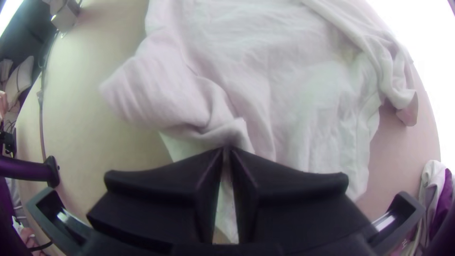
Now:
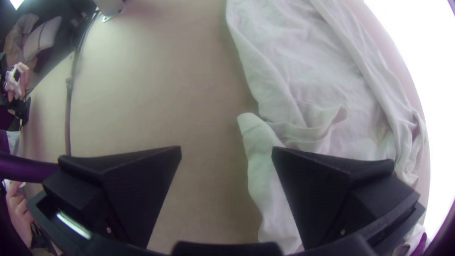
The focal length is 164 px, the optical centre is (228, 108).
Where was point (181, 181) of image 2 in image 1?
[119, 143]
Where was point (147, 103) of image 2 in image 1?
[92, 83]
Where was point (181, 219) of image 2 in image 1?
hidden
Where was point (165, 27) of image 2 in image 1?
[105, 22]
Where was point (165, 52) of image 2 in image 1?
[105, 40]
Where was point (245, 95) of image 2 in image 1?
hidden
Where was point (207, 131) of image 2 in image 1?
hidden
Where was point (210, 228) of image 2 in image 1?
hidden
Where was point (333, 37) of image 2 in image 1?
out of view
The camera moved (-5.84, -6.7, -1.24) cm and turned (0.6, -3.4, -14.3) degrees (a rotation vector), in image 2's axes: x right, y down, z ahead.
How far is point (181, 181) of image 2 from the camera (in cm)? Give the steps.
Match in image 1: (119, 143)
Lens distortion: too large to triangulate
Estimated depth ≈ 15.4 cm
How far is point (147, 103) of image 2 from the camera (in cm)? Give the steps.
Match in image 1: (92, 83)
Lens distortion: too large to triangulate
Estimated depth ≈ 18.0 cm
